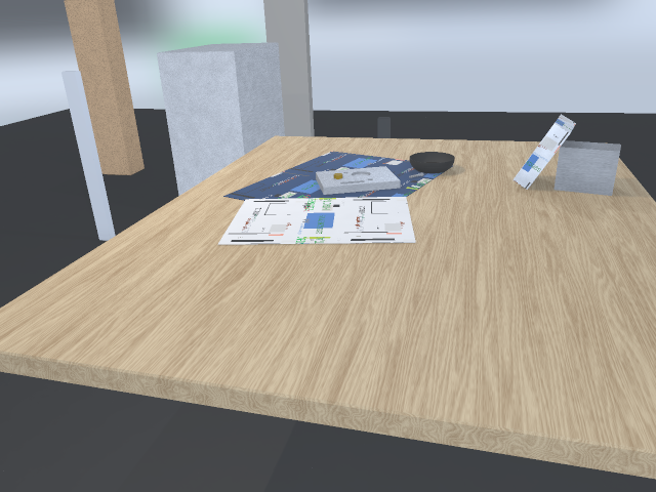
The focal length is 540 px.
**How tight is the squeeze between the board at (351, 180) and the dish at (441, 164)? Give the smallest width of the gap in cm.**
5.3 cm

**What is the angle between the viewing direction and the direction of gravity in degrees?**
66°

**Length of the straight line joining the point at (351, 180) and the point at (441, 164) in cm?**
19.7 cm

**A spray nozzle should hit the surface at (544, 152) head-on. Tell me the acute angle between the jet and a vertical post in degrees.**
90°

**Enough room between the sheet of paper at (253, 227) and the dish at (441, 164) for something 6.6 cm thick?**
Yes

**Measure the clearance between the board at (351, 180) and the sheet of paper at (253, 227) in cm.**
1.9 cm

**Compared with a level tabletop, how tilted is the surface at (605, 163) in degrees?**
90°

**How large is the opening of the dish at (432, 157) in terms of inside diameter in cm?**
9.1 cm

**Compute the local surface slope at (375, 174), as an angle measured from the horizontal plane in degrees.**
1°

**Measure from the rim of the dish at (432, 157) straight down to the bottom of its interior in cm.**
2.1 cm

